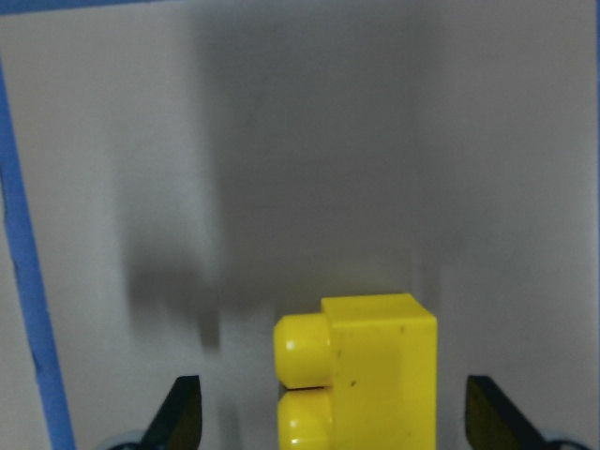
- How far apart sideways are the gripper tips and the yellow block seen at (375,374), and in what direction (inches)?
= 0.5 right
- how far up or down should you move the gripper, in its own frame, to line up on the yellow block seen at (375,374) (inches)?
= 0.3 up
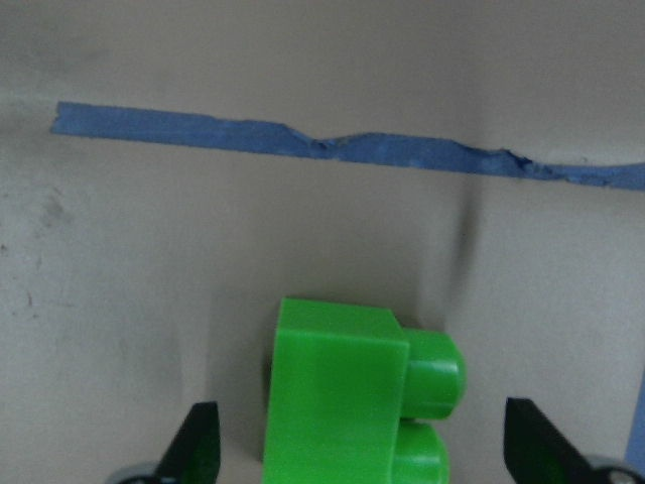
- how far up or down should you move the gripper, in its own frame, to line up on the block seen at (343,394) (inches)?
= 0.7 up
